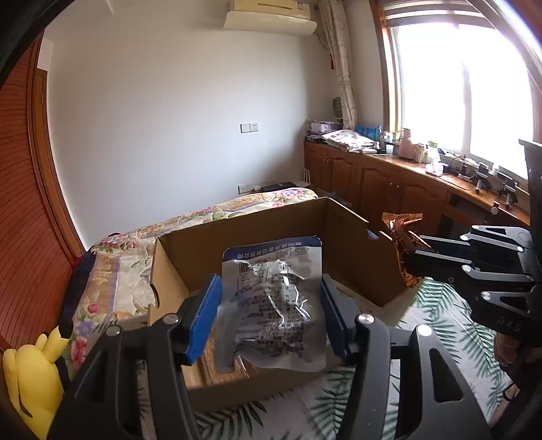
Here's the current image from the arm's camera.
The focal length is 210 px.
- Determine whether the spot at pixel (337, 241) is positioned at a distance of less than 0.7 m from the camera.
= yes
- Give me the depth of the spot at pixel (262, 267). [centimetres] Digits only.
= 12
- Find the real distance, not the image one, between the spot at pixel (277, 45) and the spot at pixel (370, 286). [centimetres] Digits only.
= 216
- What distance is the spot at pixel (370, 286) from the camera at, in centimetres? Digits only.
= 30
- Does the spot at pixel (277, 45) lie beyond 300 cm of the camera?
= no
